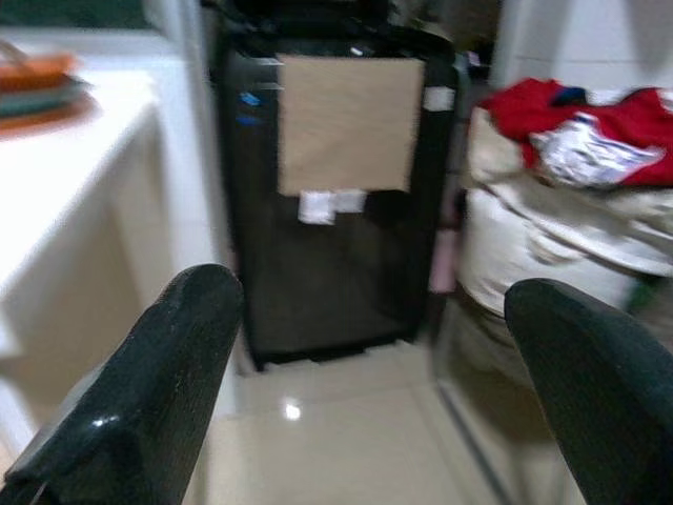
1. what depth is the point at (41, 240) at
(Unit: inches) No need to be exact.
Depth: 12 in.
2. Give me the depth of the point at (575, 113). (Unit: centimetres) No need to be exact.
65 cm, roughly.
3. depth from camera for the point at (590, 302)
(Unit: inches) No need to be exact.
The depth is 3 in.
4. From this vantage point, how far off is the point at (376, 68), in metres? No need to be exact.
0.96 m.
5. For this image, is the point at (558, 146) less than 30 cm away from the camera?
No.
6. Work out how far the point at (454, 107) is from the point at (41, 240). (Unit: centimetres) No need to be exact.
Best guess: 100 cm.
